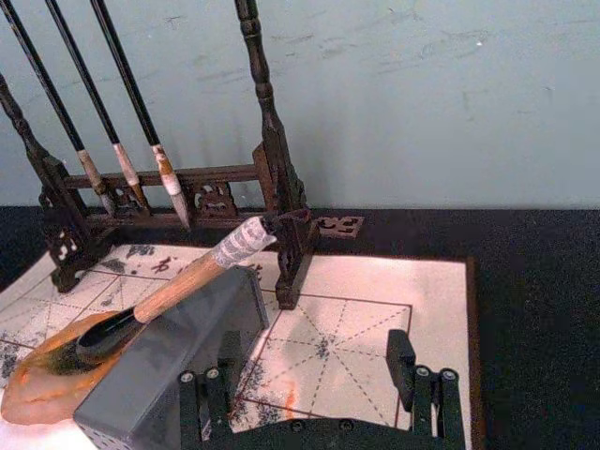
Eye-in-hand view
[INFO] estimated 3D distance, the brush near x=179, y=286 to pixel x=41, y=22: 0.41m.
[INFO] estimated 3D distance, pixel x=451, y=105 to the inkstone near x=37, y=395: 0.40m.
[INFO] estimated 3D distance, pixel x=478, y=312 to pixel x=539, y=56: 0.21m.
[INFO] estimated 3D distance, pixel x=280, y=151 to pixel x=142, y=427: 0.19m.
